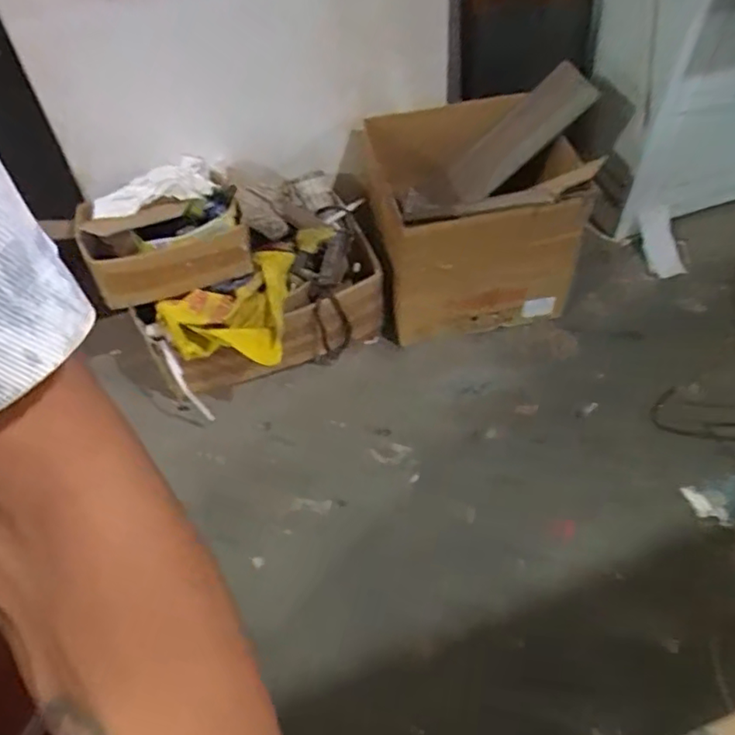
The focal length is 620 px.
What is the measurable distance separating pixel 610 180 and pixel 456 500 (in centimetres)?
81.3

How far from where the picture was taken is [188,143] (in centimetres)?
162.5

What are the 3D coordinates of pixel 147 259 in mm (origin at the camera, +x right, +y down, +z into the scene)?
(-424, -209, 1195)

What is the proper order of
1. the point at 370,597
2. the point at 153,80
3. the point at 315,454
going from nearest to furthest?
the point at 370,597 < the point at 315,454 < the point at 153,80

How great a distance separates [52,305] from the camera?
166 mm

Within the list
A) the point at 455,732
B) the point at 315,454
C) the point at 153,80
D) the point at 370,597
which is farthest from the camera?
the point at 153,80

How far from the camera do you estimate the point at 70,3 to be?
1.40 metres

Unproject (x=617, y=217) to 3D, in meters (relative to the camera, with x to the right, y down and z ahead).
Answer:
(0.637, -0.382, 1.577)

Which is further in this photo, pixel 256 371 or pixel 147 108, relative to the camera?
pixel 147 108

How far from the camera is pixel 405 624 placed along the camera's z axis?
3.845ft

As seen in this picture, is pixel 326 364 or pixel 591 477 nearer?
pixel 591 477

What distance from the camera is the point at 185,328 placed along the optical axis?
122.9 cm

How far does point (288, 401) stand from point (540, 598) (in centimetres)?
68.9

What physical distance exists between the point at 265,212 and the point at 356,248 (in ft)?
0.75

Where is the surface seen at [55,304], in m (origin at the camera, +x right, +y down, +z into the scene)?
(-0.084, -0.017, 0.166)

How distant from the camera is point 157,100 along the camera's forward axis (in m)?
1.56

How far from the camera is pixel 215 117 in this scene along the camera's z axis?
1.54m

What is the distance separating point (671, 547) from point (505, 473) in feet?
1.14

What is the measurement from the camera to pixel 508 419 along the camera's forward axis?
141.1cm

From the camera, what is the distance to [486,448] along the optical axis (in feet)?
4.55

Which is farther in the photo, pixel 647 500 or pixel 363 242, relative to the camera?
pixel 363 242

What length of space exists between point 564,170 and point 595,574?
2.800 ft

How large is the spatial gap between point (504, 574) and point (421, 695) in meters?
0.26
